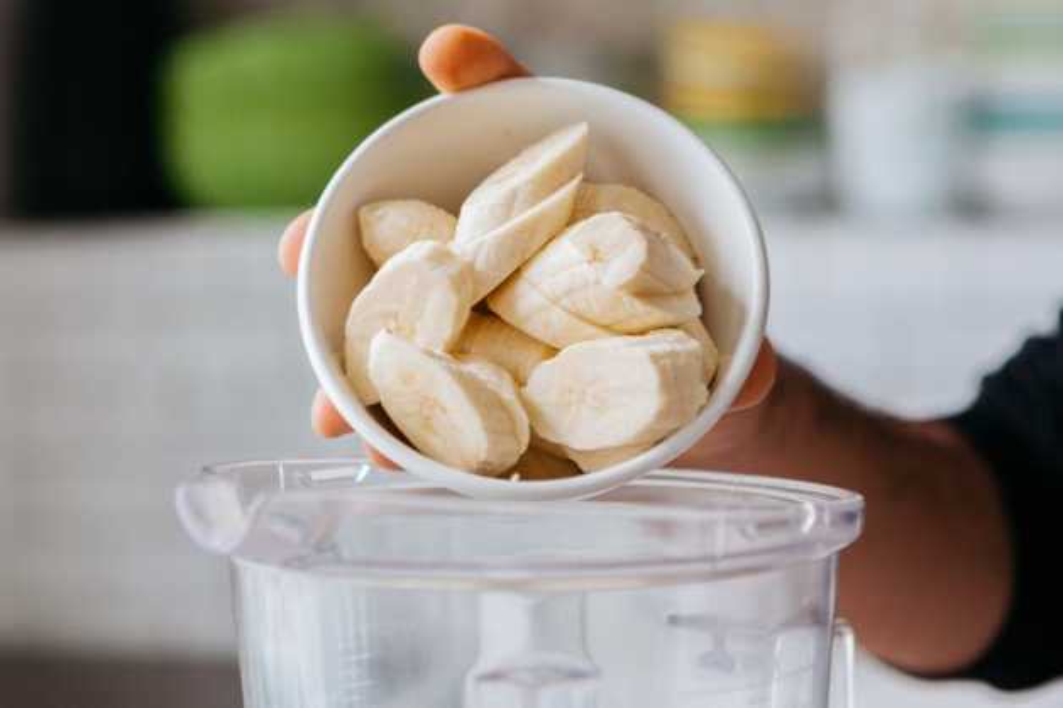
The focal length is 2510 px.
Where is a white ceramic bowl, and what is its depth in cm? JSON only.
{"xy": [461, 163], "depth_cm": 67.9}
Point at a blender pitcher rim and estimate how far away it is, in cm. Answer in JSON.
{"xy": [386, 498], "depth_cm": 55.4}
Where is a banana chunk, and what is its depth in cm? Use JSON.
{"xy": [613, 275], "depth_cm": 62.0}
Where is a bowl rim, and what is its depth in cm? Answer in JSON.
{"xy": [534, 486], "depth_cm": 60.7}
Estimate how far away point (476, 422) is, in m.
0.606
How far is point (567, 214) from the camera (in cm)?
65.3
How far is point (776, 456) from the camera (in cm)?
86.2
